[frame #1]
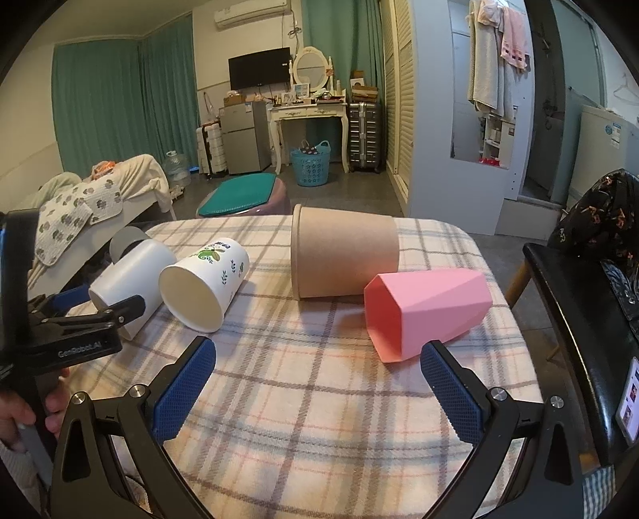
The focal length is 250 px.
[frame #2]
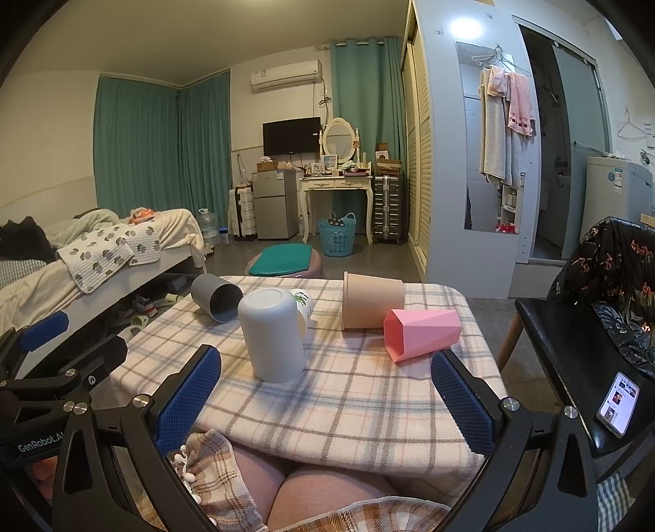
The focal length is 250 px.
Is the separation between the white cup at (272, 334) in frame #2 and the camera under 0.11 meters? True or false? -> false
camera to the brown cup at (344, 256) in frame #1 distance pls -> about 0.191 meters
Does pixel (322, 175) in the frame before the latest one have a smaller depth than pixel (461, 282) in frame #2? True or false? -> false
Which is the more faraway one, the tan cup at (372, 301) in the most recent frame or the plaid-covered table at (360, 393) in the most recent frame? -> the tan cup
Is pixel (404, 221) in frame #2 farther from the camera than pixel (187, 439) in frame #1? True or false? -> true
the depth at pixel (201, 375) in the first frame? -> about 0.089 meters
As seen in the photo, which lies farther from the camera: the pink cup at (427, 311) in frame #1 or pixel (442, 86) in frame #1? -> pixel (442, 86) in frame #1
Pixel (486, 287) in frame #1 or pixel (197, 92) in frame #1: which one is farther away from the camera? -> pixel (197, 92) in frame #1
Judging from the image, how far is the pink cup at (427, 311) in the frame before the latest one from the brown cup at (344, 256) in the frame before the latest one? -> about 0.078 meters
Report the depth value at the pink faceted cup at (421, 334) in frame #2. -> about 0.286 meters
